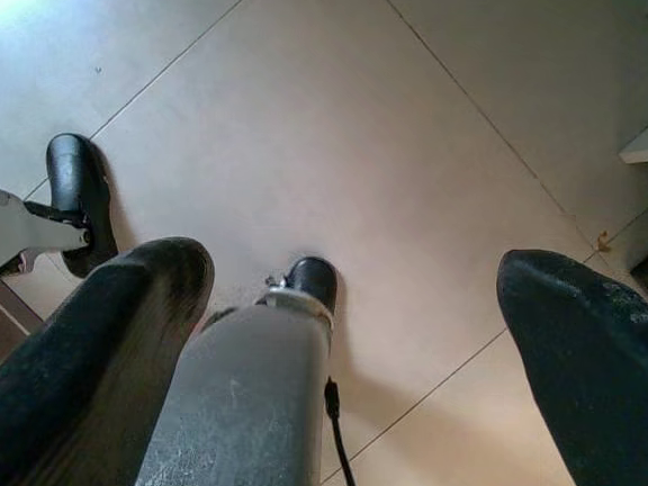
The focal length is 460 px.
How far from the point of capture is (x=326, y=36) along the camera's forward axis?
22.12 inches

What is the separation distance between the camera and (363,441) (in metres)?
0.655

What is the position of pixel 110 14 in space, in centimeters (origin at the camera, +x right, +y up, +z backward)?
(-26.9, 28.9, -56.3)

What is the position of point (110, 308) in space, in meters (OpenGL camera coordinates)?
(-0.030, -0.009, -0.065)

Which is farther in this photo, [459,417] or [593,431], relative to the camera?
[459,417]

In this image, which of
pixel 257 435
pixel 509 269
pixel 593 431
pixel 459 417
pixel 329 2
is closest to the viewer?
pixel 593 431

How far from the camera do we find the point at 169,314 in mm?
81

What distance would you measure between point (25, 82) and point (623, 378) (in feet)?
2.318

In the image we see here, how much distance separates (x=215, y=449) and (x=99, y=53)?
596 mm

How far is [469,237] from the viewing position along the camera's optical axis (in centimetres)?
60.5

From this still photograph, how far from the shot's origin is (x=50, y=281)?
623 millimetres

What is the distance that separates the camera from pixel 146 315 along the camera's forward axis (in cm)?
7.0

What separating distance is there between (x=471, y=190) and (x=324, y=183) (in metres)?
0.193

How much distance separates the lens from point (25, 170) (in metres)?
0.597

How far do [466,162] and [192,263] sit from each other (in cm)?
54.8

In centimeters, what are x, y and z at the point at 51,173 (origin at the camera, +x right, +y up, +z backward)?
(-35.1, 8.9, -58.1)

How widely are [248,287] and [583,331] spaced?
1.870 ft

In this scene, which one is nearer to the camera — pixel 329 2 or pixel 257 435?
pixel 257 435

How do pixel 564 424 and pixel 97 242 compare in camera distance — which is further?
pixel 97 242

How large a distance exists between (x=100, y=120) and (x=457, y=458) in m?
0.673

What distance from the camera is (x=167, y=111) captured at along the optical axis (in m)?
0.582

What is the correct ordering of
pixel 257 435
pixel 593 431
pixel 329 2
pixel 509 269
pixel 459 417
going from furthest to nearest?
pixel 459 417 → pixel 329 2 → pixel 257 435 → pixel 509 269 → pixel 593 431

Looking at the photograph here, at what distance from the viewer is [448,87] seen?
572mm
